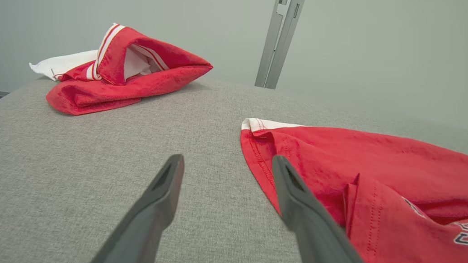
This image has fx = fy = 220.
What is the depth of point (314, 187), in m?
0.207
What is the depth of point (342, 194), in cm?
19.5
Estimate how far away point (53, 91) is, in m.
0.263
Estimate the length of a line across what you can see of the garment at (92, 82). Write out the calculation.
Physical size ≈ 17.4 cm
Endpoints: (49, 103), (171, 44)
Size in pixels = √((171 - 49)² + (103 - 44)²) = 136 px
